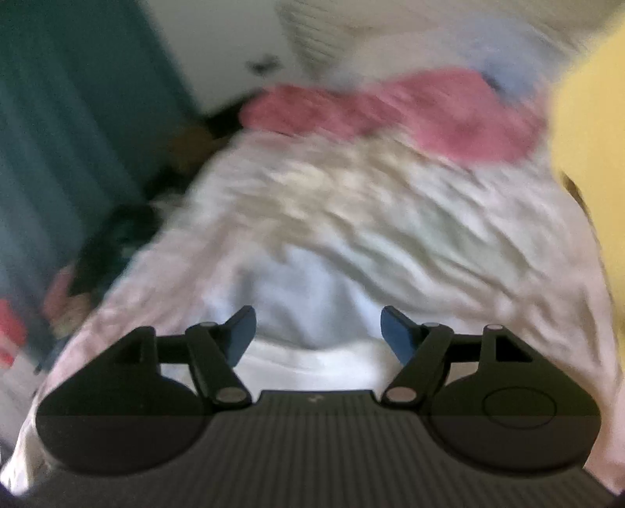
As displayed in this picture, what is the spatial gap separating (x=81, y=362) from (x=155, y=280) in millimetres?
222

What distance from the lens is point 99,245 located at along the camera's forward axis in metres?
1.13

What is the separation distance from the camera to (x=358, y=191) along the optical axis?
430mm

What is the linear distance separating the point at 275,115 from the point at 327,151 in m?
0.25

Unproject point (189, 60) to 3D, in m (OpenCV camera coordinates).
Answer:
(-0.835, -1.222, 1.446)

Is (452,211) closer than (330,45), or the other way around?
(452,211)

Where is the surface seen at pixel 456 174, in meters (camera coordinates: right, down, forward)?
(0.191, -0.105, 0.363)

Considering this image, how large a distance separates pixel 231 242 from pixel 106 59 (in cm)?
170.9

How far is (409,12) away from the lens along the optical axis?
30.04 inches

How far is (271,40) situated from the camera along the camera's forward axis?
1205 millimetres

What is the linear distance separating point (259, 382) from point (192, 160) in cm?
154.5

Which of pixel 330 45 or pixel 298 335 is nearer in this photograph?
pixel 298 335

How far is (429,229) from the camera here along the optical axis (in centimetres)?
31.5

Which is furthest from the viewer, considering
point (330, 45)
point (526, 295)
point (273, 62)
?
point (273, 62)

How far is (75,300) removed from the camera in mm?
965

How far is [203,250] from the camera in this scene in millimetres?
469

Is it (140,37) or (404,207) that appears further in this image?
(140,37)

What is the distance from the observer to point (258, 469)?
3.7 cm

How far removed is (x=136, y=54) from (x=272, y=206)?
5.624ft

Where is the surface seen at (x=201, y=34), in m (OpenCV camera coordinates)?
(-0.706, -1.293, 1.288)

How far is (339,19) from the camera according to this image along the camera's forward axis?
94.6 centimetres

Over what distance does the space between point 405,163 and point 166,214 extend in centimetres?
116.3

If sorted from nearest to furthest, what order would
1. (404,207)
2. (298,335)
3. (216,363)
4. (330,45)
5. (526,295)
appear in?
(216,363)
(526,295)
(298,335)
(404,207)
(330,45)
